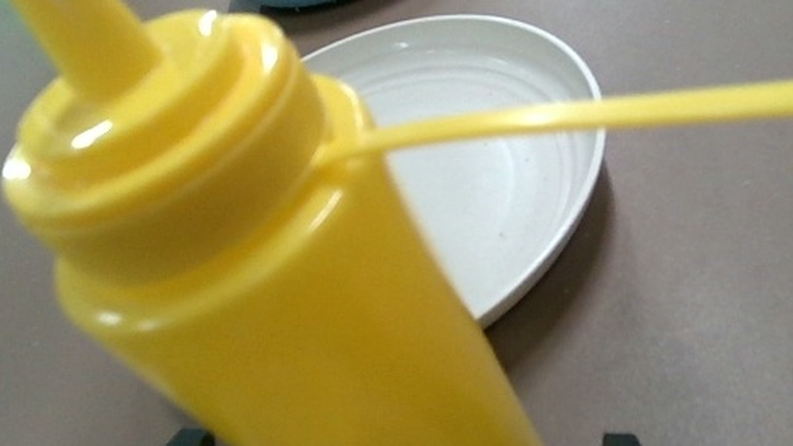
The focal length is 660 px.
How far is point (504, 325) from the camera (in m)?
0.214
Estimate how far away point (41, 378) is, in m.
0.268
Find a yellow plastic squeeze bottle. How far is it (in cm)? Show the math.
Position in the image: (268, 281)
Edge pixels: (108, 346), (323, 78)
Span in the image = sqrt((323 - 108)^2 + (346 - 78)^2) = 344 px
Real span ≈ 3.9 cm
Distance from the camera = focal length * real span / span in the image = 660 * 3.9 / 344 = 7.5 cm
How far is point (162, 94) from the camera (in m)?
0.063
